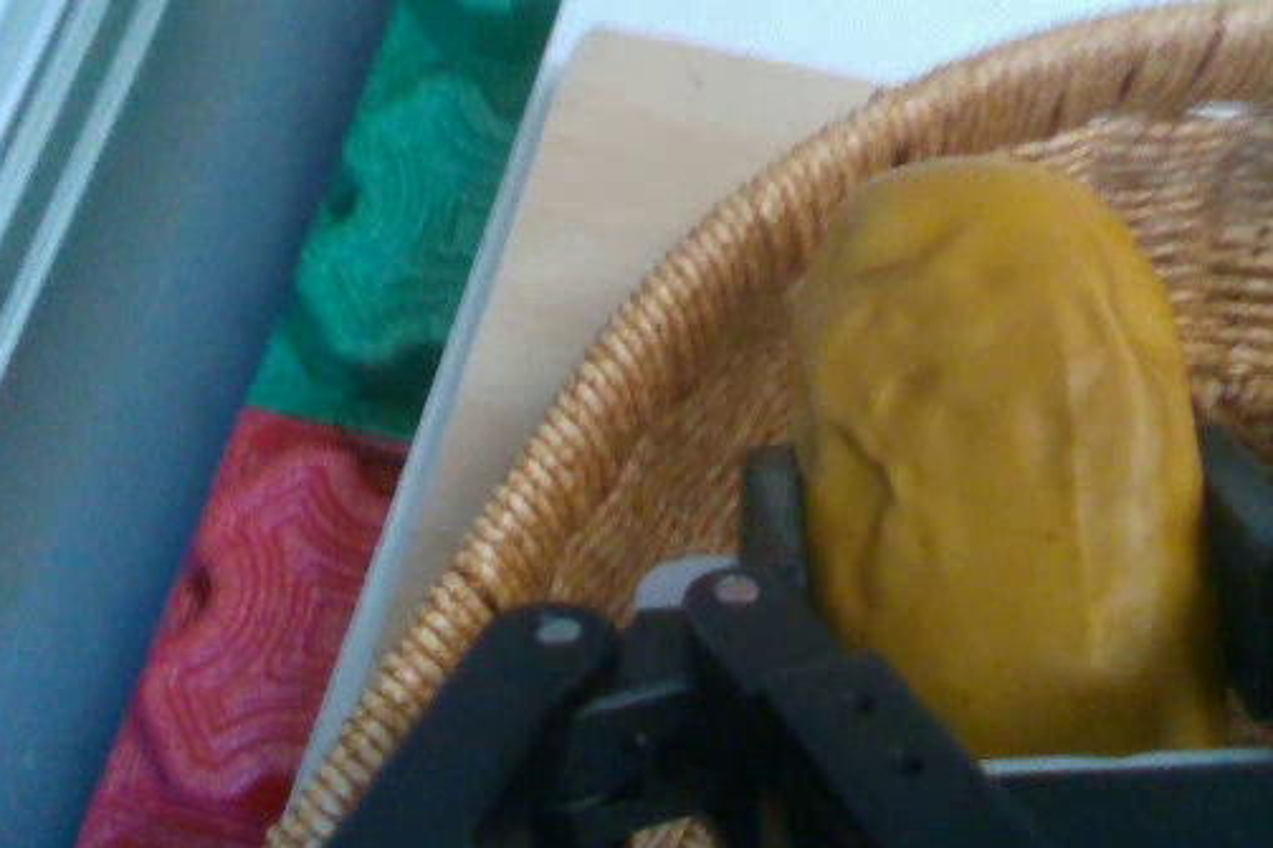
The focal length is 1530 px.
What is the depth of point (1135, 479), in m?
0.16
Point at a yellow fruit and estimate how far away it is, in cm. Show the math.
Position in the image: (995, 429)
Opposite edges: (809, 482), (1196, 440)
Size in pixels = sqrt((1196 - 809)^2 + (482 - 440)^2) = 389 px
Real size: about 4.1 cm
Distance = focal length * real size / size in pixels = 1530 * 4.1 / 389 = 16.1 cm
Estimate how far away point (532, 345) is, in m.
0.32
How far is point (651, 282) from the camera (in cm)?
23.7
